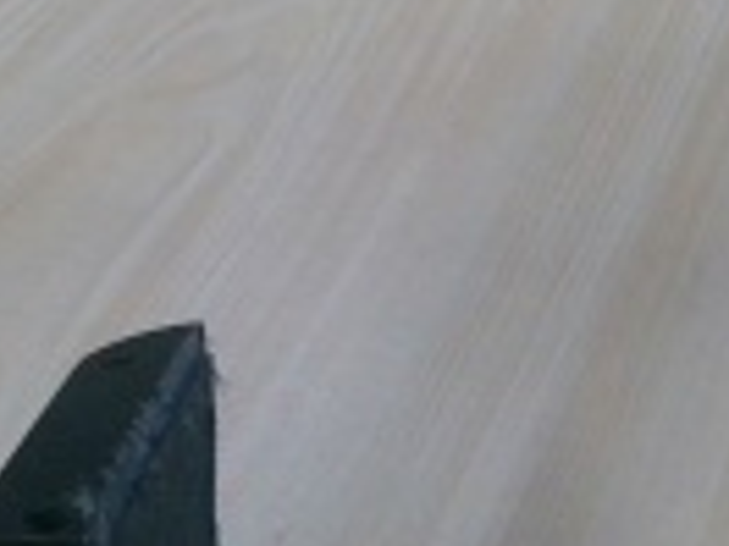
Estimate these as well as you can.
- Next, the distance between the surface at (135, 493) and the surface at (416, 146). Measure in m. Just the number.
= 0.193
- The surface at (483, 8) and the surface at (113, 377): which is further from the camera?
= surface at (483, 8)
- If you stretched a string from the surface at (527, 24) straight to the surface at (113, 377), how long would it be (m)? Just the number.
= 0.223
